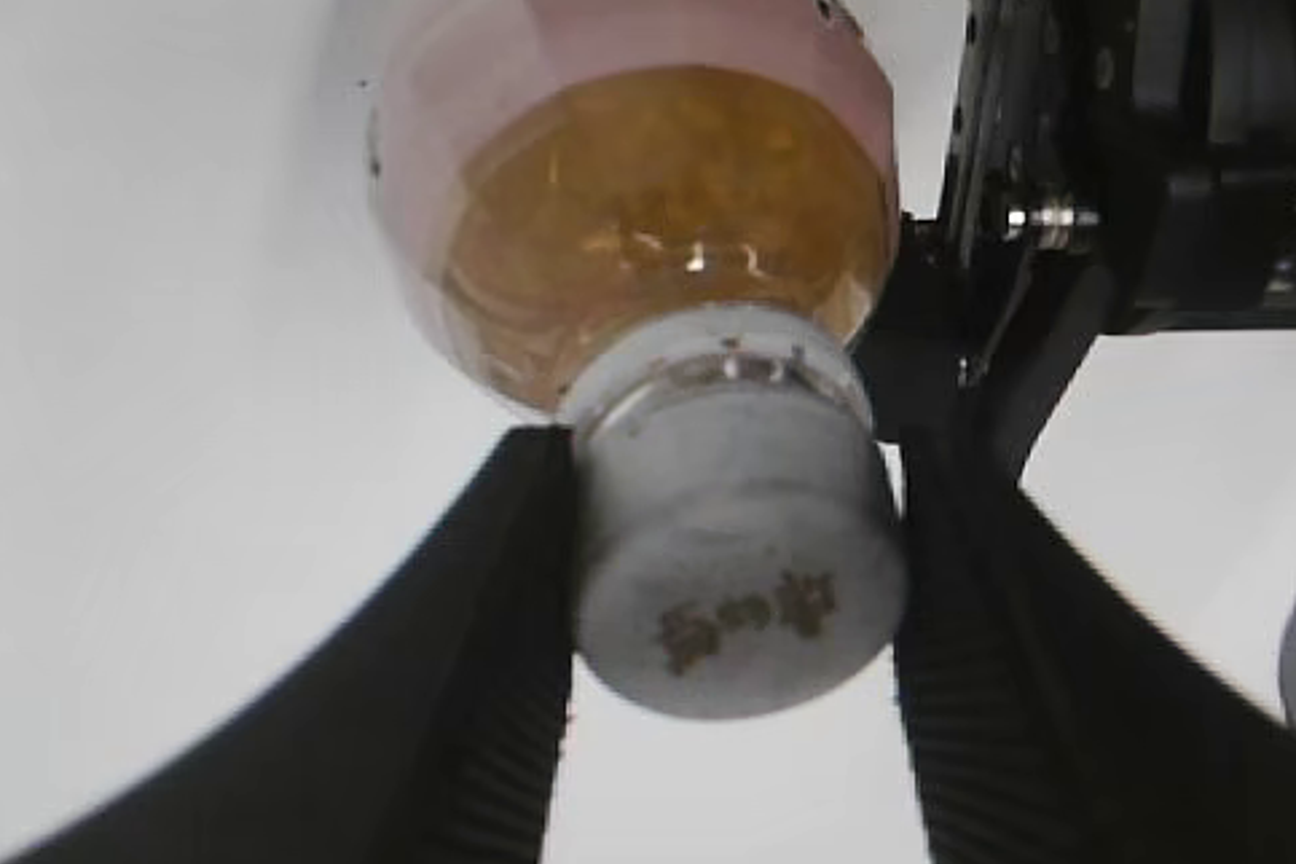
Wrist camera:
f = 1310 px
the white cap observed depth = 0.105 m
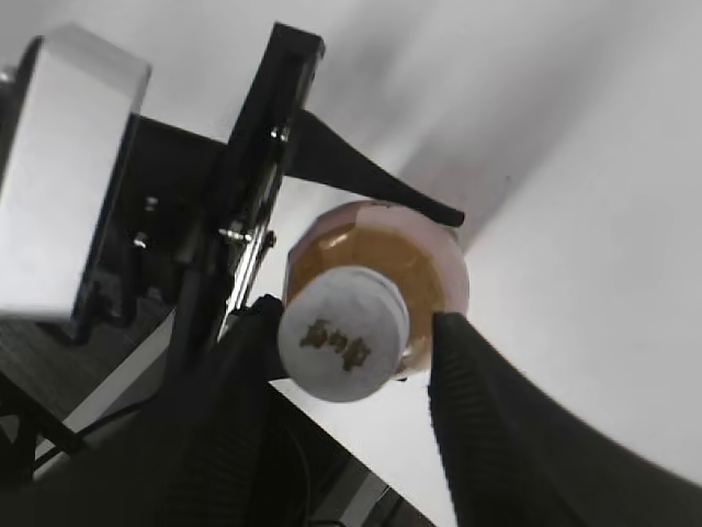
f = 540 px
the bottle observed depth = 0.153 m
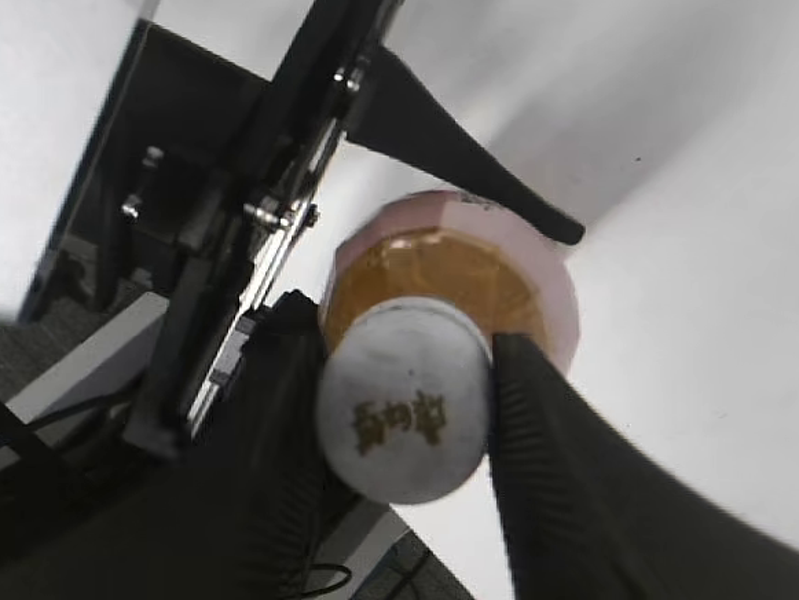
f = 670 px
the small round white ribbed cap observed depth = 0.103 m
